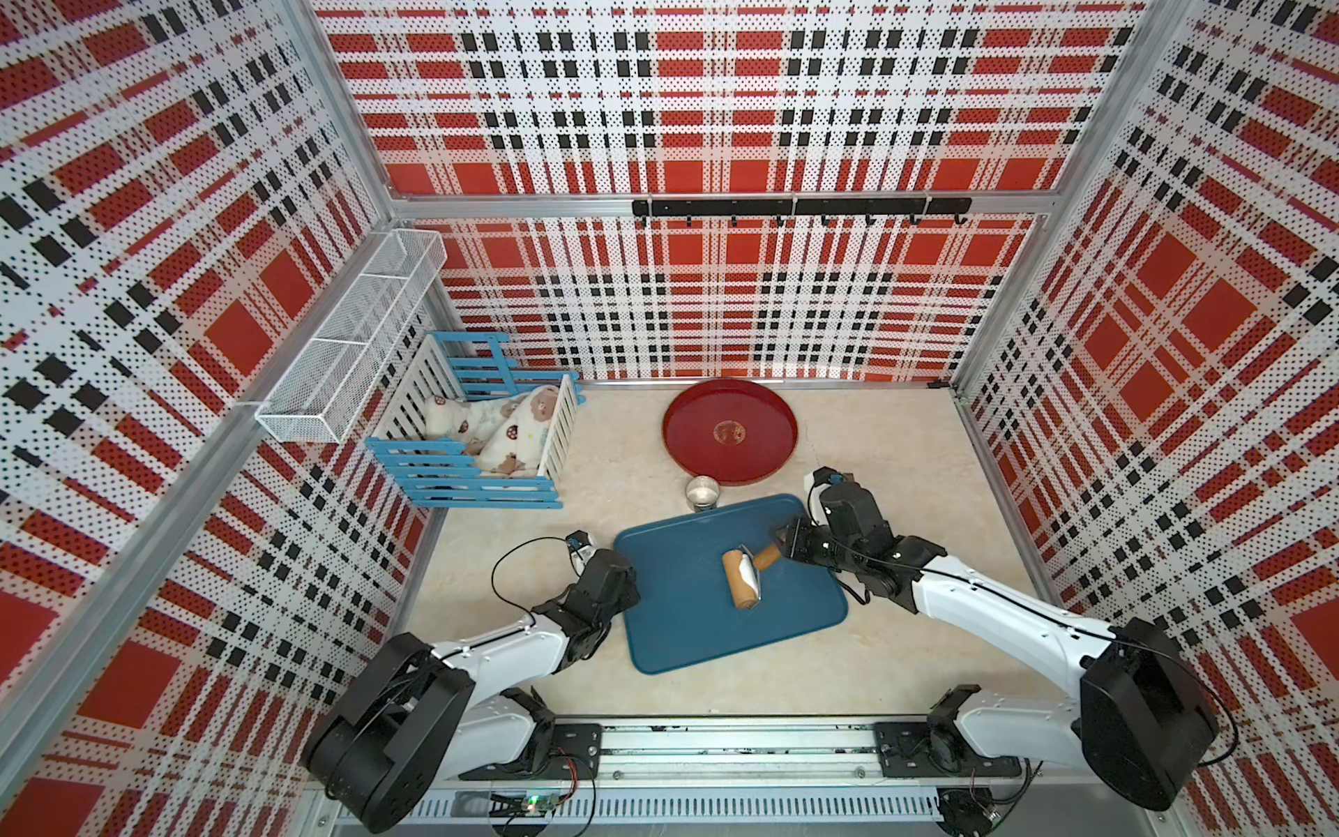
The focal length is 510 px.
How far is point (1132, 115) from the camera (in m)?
0.786
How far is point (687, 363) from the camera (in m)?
1.274
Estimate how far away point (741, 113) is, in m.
0.819
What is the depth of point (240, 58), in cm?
63.9
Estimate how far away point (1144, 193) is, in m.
0.766
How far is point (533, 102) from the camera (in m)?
0.799
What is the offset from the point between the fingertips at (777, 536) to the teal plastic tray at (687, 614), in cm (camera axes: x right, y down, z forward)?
-15.1, 13.6, 1.9
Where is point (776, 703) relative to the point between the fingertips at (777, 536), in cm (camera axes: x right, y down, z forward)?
-1.0, 25.1, -5.1
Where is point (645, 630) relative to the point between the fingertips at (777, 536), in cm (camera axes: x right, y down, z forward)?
-22.2, 15.9, 0.4
